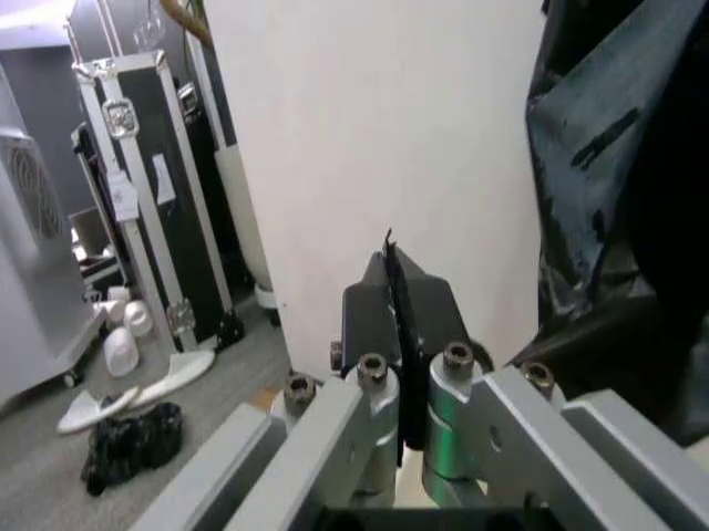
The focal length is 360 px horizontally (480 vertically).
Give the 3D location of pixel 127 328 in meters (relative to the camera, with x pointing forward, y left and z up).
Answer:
(1.587, 0.991, -0.195)

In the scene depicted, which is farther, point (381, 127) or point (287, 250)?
point (287, 250)

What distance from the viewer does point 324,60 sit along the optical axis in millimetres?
566

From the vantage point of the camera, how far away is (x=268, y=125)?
0.704 metres

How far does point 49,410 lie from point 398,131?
140.8 centimetres

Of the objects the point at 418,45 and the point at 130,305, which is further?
the point at 130,305

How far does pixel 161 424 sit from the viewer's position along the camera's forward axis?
0.866 m

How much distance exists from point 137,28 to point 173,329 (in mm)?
1064

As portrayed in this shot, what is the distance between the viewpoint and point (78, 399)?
1.121 meters

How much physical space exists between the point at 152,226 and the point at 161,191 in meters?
0.081

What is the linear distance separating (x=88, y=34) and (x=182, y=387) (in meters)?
1.726

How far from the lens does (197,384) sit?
3.611 feet

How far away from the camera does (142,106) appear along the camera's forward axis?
1.027m

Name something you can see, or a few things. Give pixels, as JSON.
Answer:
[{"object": "bag", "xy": [619, 211]}]

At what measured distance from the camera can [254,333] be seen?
129.1 centimetres

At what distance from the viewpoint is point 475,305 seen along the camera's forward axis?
50.8 cm

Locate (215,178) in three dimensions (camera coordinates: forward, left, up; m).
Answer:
(1.434, 0.543, 0.271)
